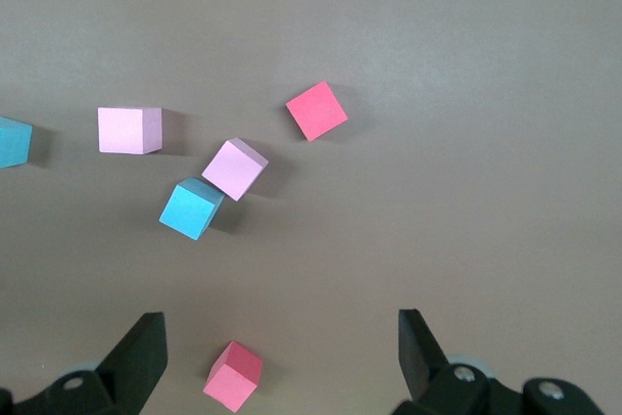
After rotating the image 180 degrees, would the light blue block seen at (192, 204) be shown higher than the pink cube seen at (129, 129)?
Yes.
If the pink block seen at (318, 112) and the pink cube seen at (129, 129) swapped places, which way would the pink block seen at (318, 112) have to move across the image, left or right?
Left.
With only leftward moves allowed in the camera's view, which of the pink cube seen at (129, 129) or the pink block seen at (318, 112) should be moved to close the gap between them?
The pink block.
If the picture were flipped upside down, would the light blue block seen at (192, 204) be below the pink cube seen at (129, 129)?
No.
